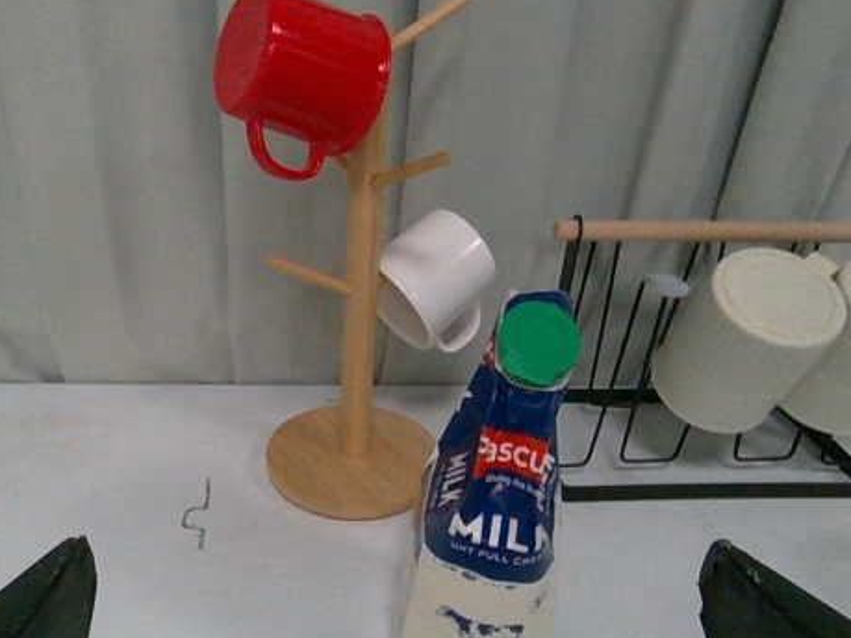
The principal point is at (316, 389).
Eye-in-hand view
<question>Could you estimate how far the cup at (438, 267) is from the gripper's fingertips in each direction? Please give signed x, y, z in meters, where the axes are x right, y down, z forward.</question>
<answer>[0.067, -0.098, 0.363]</answer>
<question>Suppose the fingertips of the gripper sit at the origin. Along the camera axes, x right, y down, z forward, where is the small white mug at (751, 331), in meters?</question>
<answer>[0.236, -0.054, 0.312]</answer>
